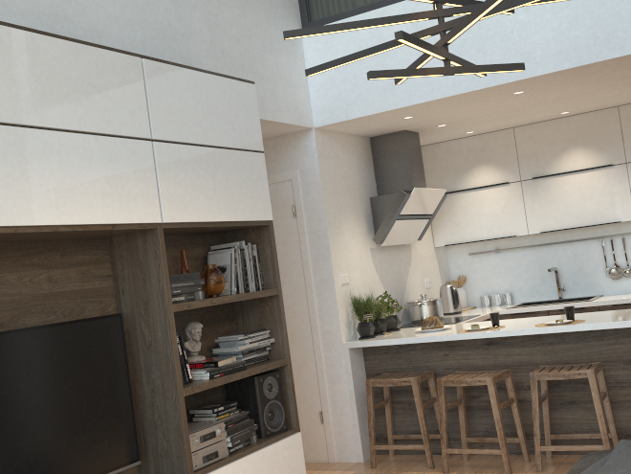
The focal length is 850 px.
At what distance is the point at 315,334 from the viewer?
614 centimetres

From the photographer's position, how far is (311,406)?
20.3 feet

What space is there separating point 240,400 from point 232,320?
49 centimetres

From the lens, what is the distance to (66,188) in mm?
3371

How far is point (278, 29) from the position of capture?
5850 millimetres

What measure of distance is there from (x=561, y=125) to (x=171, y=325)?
463 centimetres

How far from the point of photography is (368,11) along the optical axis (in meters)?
5.91

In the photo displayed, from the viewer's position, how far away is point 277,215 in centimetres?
627

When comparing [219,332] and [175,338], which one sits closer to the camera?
[175,338]

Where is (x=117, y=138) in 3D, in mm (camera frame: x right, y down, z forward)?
(-872, -433, 3686)

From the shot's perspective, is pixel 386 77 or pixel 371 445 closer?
pixel 386 77

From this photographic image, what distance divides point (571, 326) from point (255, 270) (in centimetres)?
201

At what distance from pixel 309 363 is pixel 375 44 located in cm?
230

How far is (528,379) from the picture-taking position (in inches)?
223

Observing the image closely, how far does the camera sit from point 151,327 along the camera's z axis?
3915mm

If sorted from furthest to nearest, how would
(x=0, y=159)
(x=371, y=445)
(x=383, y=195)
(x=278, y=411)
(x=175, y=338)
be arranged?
(x=383, y=195) > (x=371, y=445) > (x=278, y=411) > (x=175, y=338) > (x=0, y=159)

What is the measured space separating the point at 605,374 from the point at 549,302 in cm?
221

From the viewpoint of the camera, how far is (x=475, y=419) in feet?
19.2

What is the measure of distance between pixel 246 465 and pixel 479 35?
3.10 meters

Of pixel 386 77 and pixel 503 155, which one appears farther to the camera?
pixel 503 155

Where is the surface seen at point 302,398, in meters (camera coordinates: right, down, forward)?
(-0.10, 1.19, 6.22)

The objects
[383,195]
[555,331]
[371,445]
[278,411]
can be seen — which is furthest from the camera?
[383,195]

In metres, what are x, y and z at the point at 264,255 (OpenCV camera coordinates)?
(-0.29, 0.10, 4.79)
